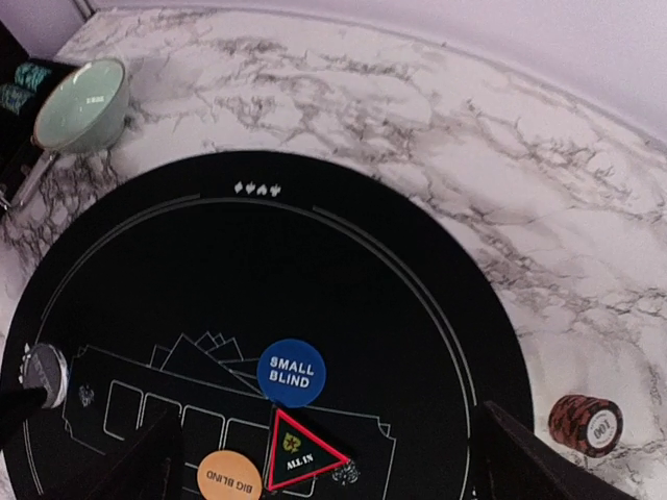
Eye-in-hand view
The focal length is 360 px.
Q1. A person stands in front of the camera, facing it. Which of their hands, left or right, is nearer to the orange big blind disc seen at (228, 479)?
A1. right

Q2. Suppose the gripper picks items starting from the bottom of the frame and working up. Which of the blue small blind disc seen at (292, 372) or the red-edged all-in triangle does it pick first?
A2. the red-edged all-in triangle

